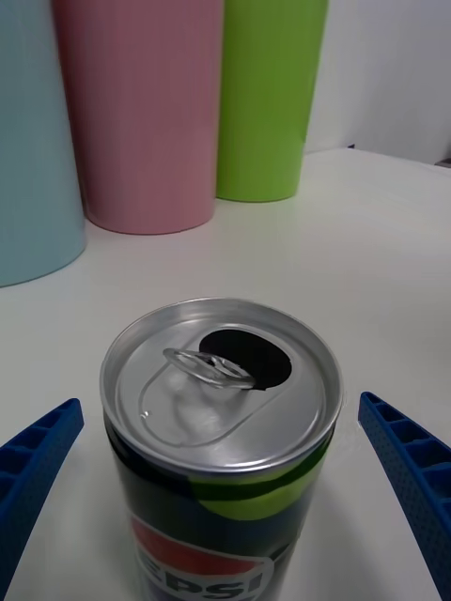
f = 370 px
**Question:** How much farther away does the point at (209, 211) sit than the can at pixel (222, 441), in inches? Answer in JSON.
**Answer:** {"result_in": 13.9}

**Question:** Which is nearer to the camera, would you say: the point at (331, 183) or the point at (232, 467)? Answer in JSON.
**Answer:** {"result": "point at (232, 467)"}

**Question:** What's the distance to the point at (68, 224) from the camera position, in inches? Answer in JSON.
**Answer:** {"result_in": 12.4}

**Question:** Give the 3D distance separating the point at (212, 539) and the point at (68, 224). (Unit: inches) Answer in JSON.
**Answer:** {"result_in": 11.8}

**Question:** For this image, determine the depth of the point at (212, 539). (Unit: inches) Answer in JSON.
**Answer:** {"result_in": 2.9}

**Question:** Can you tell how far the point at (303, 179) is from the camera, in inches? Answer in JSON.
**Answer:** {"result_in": 22.8}

